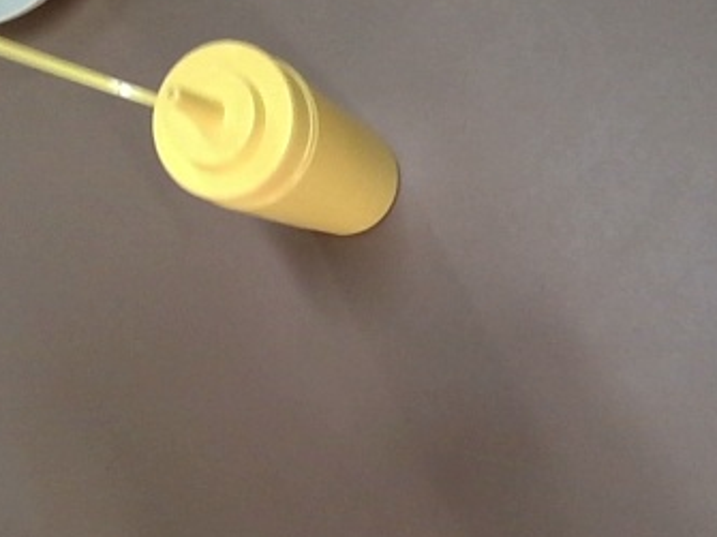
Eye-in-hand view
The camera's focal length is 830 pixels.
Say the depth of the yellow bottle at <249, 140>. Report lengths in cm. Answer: 31.4cm
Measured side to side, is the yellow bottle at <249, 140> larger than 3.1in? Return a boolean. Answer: false
